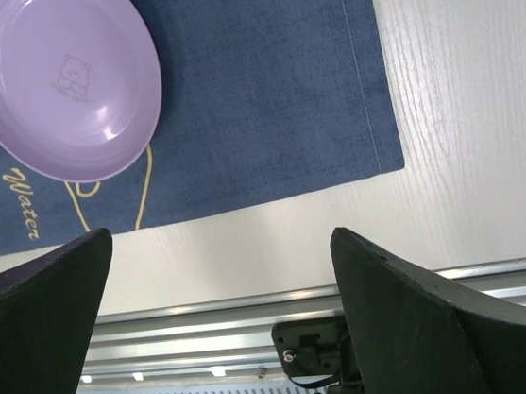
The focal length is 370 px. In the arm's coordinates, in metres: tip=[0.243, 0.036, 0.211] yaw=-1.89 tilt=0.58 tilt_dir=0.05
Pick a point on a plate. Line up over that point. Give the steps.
Plate: pixel (59, 65)
Where the gripper would land: (273, 133)
Gap right in the image ≈ -0.206 m
Gap up in the image ≈ 0.055 m
Image right, in the arm's axes = (cos(yaw), sin(yaw)) = (cos(-1.89), sin(-1.89)) = (-0.314, -0.949)
Image up, in the arm's axes = (-sin(yaw), cos(yaw)) = (0.949, -0.314)
Move = gap right * image right + gap up * image up = -0.206 * (-0.314, -0.949) + 0.055 * (0.949, -0.314) = (0.117, 0.178) m
Goal = tip + move = (0.243, 0.036) + (0.117, 0.178) = (0.360, 0.214) m
Length of the move = sqrt(0.117^2 + 0.178^2) = 0.213 m
Lined up already (within 0.02 m)? 0.213 >= 0.02, so no
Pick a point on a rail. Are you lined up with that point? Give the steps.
Rail: pixel (240, 321)
Where the gripper would land: (273, 133)
Gap right in the image ≈ -0.028 m
Gap up in the image ≈ -0.221 m
Image right, in the arm's axes = (cos(yaw), sin(yaw)) = (cos(-1.89), sin(-1.89)) = (-0.314, -0.949)
Image up, in the arm's axes = (-sin(yaw), cos(yaw)) = (0.949, -0.314)
Move = gap right * image right + gap up * image up = -0.028 * (-0.314, -0.949) + (-0.221) * (0.949, -0.314) = (-0.201, 0.096) m
Goal = tip + move = (0.243, 0.036) + (-0.201, 0.096) = (0.042, 0.132) m
Length of the move = sqrt((-0.201)^2 + 0.096^2) = 0.223 m
Lined up (within 0.02 m)? 0.223 >= 0.02, so no
